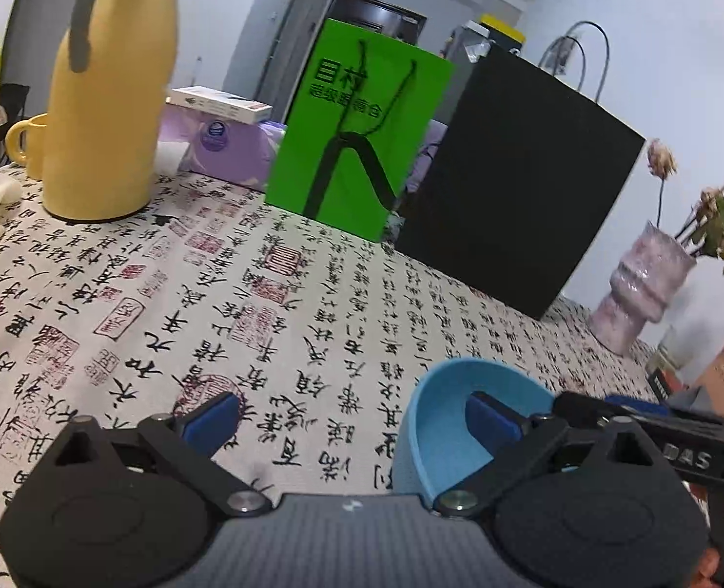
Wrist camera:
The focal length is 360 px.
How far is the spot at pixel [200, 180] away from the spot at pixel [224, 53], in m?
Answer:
2.36
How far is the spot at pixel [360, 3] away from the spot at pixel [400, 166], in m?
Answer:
4.66
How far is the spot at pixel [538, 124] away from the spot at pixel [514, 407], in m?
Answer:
0.37
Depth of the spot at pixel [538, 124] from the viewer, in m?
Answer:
0.40
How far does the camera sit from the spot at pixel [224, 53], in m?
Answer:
2.07
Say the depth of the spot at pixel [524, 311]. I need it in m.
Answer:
0.52
